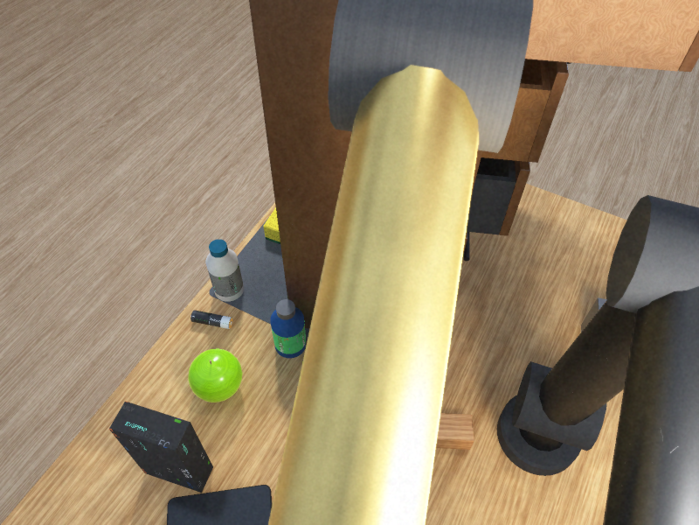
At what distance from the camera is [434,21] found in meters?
0.352

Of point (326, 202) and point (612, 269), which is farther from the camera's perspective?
point (326, 202)

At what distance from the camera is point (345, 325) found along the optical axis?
31.3 cm

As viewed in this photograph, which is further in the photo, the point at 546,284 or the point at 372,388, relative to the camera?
the point at 546,284

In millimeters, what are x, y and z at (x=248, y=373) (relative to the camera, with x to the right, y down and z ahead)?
(-169, 185, 992)

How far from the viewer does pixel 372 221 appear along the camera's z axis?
32.9cm

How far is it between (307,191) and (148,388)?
0.456 metres

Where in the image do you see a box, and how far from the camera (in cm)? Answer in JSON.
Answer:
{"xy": [162, 445], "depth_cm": 73.9}

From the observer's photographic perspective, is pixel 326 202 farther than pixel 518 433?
No

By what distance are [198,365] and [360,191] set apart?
2.153 ft

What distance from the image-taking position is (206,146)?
106.42 inches

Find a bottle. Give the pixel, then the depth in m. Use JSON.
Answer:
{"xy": [224, 271], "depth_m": 1.008}

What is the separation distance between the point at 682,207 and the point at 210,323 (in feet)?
2.551

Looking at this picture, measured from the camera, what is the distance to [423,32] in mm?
352

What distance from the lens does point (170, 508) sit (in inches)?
33.54

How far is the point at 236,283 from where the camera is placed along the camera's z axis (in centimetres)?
104.9

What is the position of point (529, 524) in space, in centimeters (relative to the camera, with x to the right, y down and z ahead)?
(25.9, 37.6, 85.2)

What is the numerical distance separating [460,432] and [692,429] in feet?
1.713

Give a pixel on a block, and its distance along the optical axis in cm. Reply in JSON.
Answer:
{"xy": [455, 431], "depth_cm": 89.5}

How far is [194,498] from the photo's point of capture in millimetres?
861
